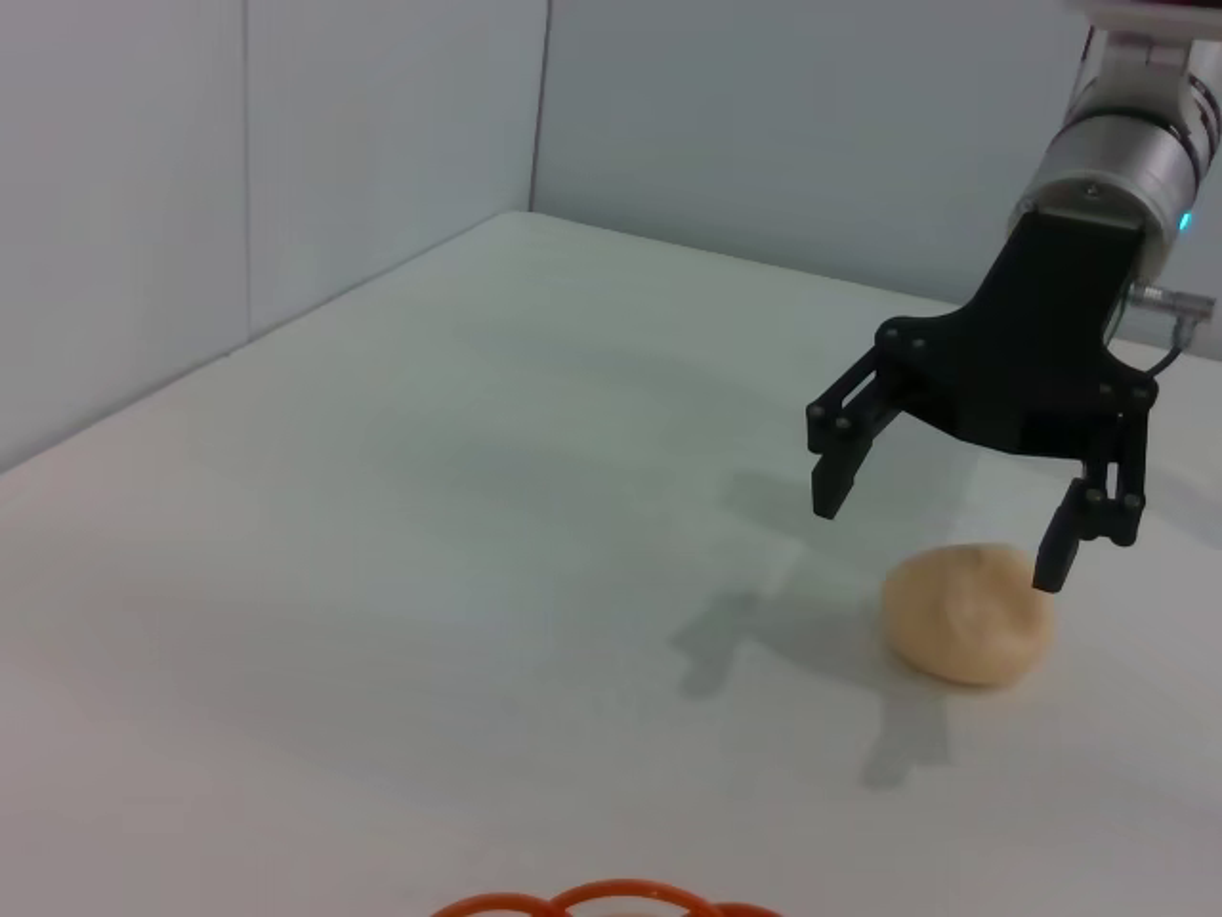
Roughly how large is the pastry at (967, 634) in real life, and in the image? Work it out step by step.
Actual size ≈ 5.6 cm
Endpoints: (967, 545), (967, 686)
Apparent size = 686 - 545 = 141 px
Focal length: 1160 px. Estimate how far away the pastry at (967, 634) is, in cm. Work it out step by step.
Distance from the camera = focal length × actual size / apparent size = 1160 × 5.6 / 141 = 46.1 cm
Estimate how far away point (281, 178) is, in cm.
63.6
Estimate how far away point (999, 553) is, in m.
0.46
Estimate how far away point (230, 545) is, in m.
0.48
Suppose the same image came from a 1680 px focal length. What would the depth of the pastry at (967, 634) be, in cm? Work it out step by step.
Distance from the camera = focal length × actual size / apparent size = 1680 × 5.6 / 141 = 66.7 cm
